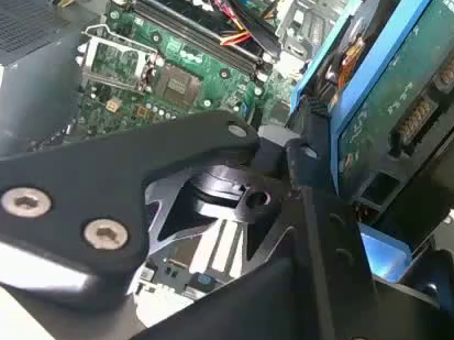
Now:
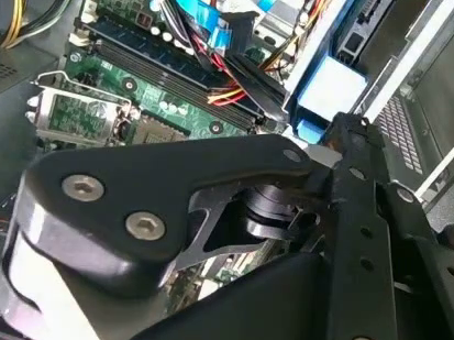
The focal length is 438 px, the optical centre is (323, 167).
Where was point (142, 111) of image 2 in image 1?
[165, 60]
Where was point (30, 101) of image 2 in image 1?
[79, 48]
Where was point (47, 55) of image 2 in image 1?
[91, 14]
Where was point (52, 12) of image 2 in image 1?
out of view
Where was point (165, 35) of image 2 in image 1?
out of view
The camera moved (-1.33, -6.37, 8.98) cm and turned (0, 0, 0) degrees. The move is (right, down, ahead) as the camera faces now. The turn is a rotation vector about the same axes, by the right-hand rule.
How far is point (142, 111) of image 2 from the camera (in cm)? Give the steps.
Match in image 1: (165, 60)
Lens distortion: small
With the camera's turn undone = (165, 60) rotated by (0, 0, 0) degrees = (165, 60)
Shift in y = 60 − 111 = -51 px
Pixels from centre = 60 − 167 = -107 px
Depth = (focal length × move down − pixels from centre × move ahead) ÷ shift = (438 × (-6.37) − (-107) × 8.98) ÷ (-51) = (-2790.06 − (-960.86)) ÷ (-51) = -1829.2 ÷ (-51) = 35.9 cm
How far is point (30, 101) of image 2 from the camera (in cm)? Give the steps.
Match in image 1: (79, 48)
Lens distortion: small
With the camera's turn undone = (79, 48) rotated by (0, 0, 0) degrees = (79, 48)
Shift in y = 48 − 101 = -53 px
Pixels from centre = 48 − 167 = -119 px
Depth = (focal length × move down − pixels from centre × move ahead) ÷ shift = (438 × (-6.37) − (-119) × 8.98) ÷ (-53) = (-2790.06 − (-1068.62)) ÷ (-53) = -1721.44 ÷ (-53) = 32.5 cm
